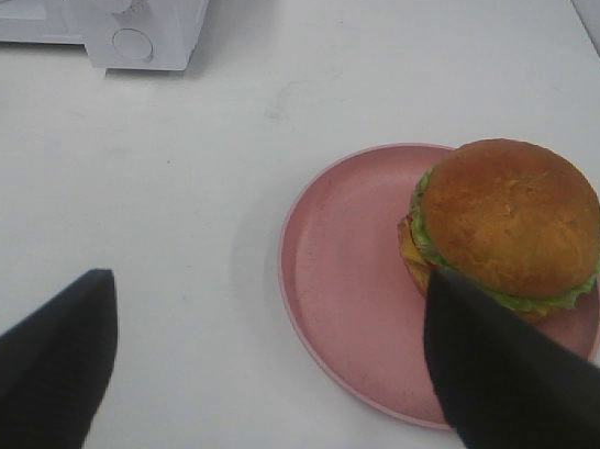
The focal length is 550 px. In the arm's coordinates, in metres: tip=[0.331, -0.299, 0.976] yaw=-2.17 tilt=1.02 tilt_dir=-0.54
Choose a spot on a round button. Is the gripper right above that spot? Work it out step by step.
Round button: pixel (132, 43)
Going straight down, the gripper lands: below the picture
Error right in the picture ≈ -0.139 m
Error up in the picture ≈ 0.345 m
Picture right, in the arm's axes = (cos(yaw), sin(yaw)) = (cos(-2.17), sin(-2.17)) = (-0.564, -0.826)
Picture up, in the arm's axes = (-sin(yaw), cos(yaw)) = (0.826, -0.564)
Move = error right * picture right + error up * picture up = -0.139 * (-0.564, -0.826) + 0.345 * (0.826, -0.564) = (0.363, -0.080) m
Target = tip + move = (0.331, -0.299) + (0.363, -0.080) = (0.694, -0.379) m
Distance to move = sqrt(0.363^2 + (-0.080)^2) = 0.372 m
Lined up (within 0.02 m)? 0.372 >= 0.02, so no
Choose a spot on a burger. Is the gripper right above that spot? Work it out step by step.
Burger: pixel (506, 215)
Going straight down, the gripper lands: below the picture
Error right in the picture ≈ 0.114 m
Error up in the picture ≈ 0.104 m
Picture right, in the arm's axes = (cos(yaw), sin(yaw)) = (cos(-2.17), sin(-2.17)) = (-0.564, -0.826)
Picture up, in the arm's axes = (-sin(yaw), cos(yaw)) = (0.826, -0.564)
Move = error right * picture right + error up * picture up = 0.114 * (-0.564, -0.826) + 0.104 * (0.826, -0.564) = (0.022, -0.153) m
Target = tip + move = (0.331, -0.299) + (0.022, -0.153) = (0.353, -0.452) m
Distance to move = sqrt(0.022^2 + (-0.153)^2) = 0.155 m
Lined up (within 0.02 m)? 0.155 >= 0.02, so no
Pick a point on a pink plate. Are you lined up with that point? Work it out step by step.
Pink plate: pixel (354, 303)
Going straight down, the gripper lands: below the picture
Error right in the picture ≈ 0.039 m
Error up in the picture ≈ 0.101 m
Picture right, in the arm's axes = (cos(yaw), sin(yaw)) = (cos(-2.17), sin(-2.17)) = (-0.564, -0.826)
Picture up, in the arm's axes = (-sin(yaw), cos(yaw)) = (0.826, -0.564)
Move = error right * picture right + error up * picture up = 0.039 * (-0.564, -0.826) + 0.101 * (0.826, -0.564) = (0.061, -0.089) m
Target = tip + move = (0.331, -0.299) + (0.061, -0.089) = (0.392, -0.388) m
Distance to move = sqrt(0.061^2 + (-0.089)^2) = 0.108 m
Lined up (within 0.02 m)? 0.108 >= 0.02, so no
